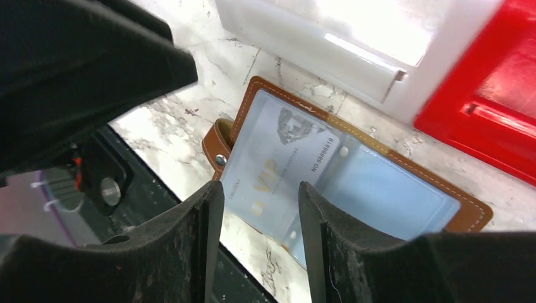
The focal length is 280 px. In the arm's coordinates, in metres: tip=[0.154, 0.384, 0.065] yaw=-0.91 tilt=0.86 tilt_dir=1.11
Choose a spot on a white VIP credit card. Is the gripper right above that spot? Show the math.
White VIP credit card: at (285, 148)
Spot straight below the gripper: (289, 174)
Error right in the picture ≈ -0.002 m
Error up in the picture ≈ 0.018 m
Picture right, in the arm's axes = (cos(yaw), sin(yaw)) = (cos(-0.91), sin(-0.91)) = (0.614, -0.790)
Picture up, in the arm's axes = (-sin(yaw), cos(yaw)) = (0.790, 0.614)
Move = error right × picture right + error up × picture up = -0.002 × (0.614, -0.790) + 0.018 × (0.790, 0.614) = (0.013, 0.013) m
New position = tip + move = (0.154, 0.384) + (0.013, 0.013) = (0.167, 0.397) m
Length of the move = √(0.013² + 0.013²) = 0.018 m
Lined up (within 0.02 m)? 0.018 < 0.02, so yes
